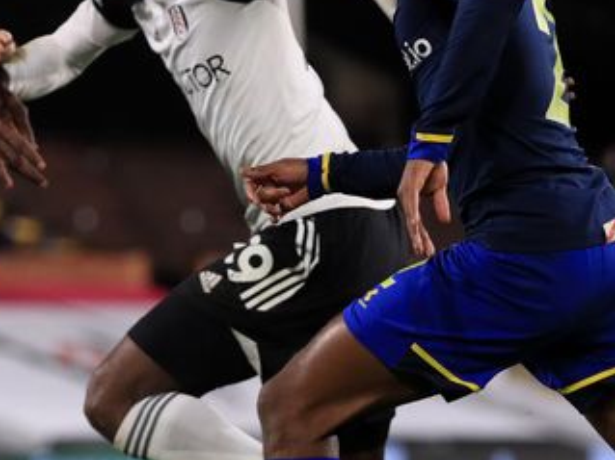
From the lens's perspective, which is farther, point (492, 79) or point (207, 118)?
point (207, 118)

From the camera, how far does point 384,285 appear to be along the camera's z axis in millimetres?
9725

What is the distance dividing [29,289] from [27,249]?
1976 mm

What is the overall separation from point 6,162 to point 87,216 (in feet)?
142

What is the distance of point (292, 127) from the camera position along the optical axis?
11167 mm

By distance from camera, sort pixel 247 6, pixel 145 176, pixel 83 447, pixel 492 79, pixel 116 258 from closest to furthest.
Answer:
pixel 492 79
pixel 247 6
pixel 83 447
pixel 116 258
pixel 145 176

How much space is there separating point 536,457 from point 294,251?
26538 mm

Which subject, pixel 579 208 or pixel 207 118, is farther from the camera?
pixel 207 118

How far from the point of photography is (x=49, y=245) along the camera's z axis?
159ft

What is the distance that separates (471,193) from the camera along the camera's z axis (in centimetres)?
970

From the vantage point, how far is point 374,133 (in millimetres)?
61899

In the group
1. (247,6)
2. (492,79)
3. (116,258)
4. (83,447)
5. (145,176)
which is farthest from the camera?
(145,176)

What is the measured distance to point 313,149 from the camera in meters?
11.2

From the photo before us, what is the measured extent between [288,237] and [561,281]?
1.73 metres

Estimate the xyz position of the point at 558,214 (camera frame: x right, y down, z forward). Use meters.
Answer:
(0.53, -0.03, 9.52)

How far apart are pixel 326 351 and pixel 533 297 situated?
1.64ft

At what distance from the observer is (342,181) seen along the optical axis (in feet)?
32.4

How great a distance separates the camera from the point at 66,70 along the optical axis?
459 inches

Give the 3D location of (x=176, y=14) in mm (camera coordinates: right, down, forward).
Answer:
(-327, -539, 11224)

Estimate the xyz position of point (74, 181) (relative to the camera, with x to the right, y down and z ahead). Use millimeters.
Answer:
(-2892, -597, 55775)

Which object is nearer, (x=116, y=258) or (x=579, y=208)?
(x=579, y=208)

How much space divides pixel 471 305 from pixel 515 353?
0.17 meters

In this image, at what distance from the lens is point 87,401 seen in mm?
11392
